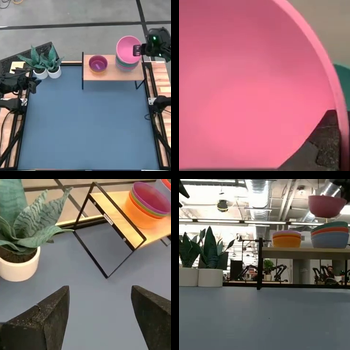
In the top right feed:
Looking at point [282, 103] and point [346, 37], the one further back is point [346, 37].
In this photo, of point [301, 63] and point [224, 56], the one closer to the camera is point [301, 63].
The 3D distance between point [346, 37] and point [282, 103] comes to 150.5 centimetres.
